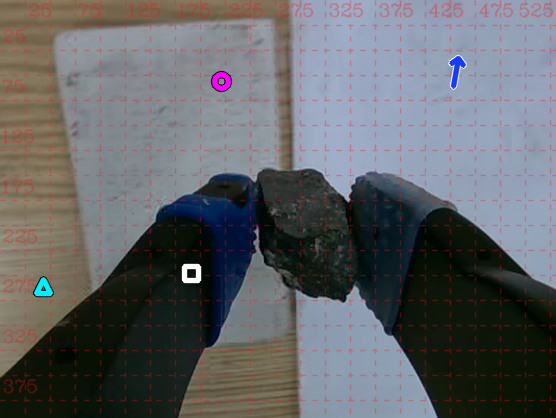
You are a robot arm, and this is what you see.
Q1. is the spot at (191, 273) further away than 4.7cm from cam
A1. yes

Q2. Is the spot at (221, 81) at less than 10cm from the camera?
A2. no

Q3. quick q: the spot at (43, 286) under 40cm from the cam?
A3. yes

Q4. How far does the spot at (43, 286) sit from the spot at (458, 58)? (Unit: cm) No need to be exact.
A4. 15

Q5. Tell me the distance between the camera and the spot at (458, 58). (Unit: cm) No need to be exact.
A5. 16

